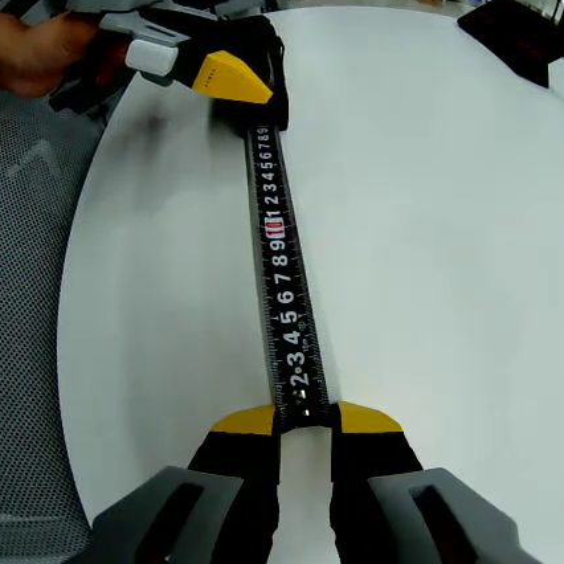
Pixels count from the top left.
Q1. i wonder if the tape measure at 299,392 is wider than 0.42 in
(yes/no)
A1. Yes

